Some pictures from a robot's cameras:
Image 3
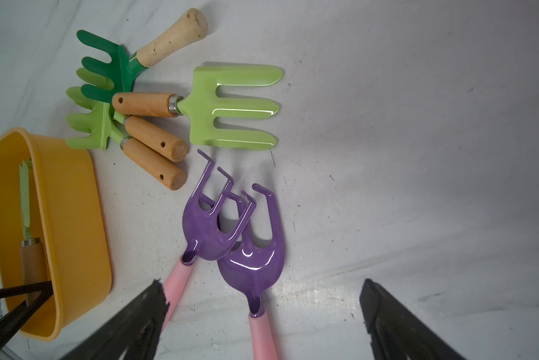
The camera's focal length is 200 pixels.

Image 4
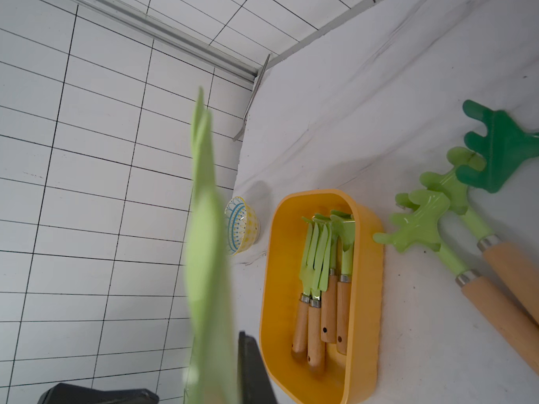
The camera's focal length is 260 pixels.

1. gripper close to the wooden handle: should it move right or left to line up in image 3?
left
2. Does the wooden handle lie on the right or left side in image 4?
right
